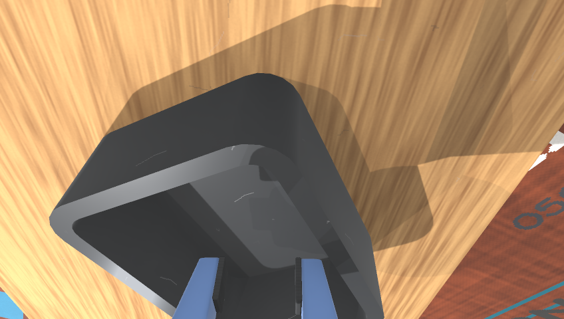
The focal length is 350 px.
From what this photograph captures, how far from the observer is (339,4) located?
98 mm

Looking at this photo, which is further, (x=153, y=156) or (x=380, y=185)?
(x=380, y=185)

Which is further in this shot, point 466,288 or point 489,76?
point 466,288

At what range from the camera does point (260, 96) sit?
10.3 centimetres

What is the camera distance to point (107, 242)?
0.408 ft

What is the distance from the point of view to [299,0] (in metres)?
0.10

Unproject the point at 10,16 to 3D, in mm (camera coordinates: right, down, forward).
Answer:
(-80, -42, 105)

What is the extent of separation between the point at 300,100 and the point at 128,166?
5.7 cm

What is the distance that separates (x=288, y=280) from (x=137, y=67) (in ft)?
0.40

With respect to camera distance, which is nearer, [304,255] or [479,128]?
[479,128]

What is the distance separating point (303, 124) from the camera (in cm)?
11.0

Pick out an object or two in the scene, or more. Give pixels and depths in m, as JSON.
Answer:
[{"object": "tray", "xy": [223, 204], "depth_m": 0.152}]

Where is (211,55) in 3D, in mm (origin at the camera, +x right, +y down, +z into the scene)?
(-22, -32, 110)

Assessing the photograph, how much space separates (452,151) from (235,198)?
8.7 cm

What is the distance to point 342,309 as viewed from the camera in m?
0.15

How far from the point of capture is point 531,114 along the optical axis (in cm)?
11.9

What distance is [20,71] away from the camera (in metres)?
0.12

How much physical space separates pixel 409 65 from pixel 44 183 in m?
0.15
